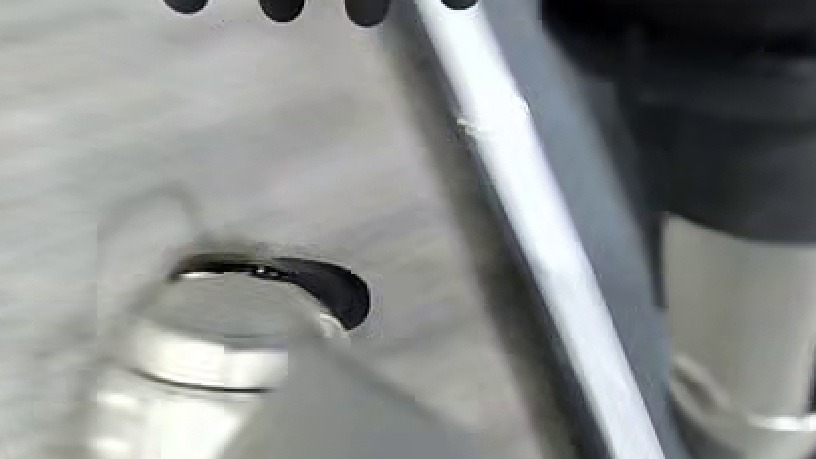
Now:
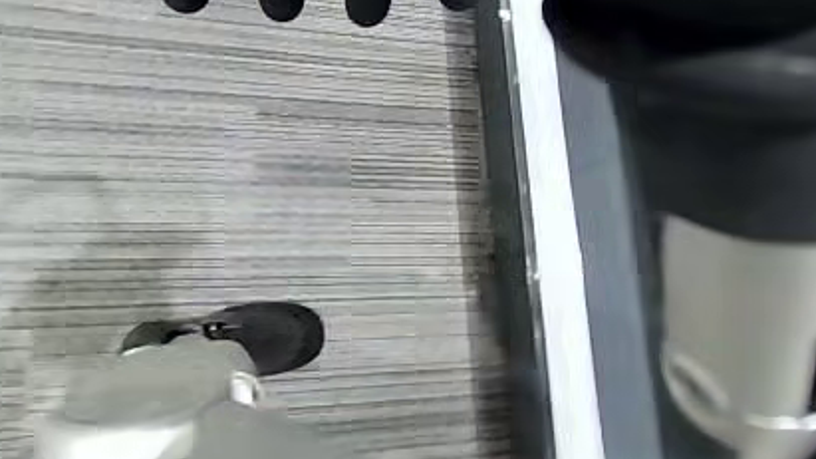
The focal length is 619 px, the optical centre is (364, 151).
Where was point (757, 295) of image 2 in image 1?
on the gripper
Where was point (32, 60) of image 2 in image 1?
out of view
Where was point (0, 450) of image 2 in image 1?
[5, 356]
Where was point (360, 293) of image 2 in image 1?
[303, 122]
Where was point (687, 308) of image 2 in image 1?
on the gripper
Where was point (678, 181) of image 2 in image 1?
on the gripper
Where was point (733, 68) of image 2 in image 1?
on the gripper
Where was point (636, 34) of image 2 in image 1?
on the gripper
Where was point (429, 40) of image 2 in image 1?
out of view
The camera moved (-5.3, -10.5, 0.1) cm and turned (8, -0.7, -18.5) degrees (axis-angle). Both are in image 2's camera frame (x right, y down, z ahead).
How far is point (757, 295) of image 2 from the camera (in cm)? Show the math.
In image 1: it moves with the camera, so can't triangulate
Depth by eye ≈ 7.5 cm
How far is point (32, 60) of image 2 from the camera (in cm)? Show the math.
In image 1: out of view, so can't triangulate
Depth by eye ≈ 60.1 cm
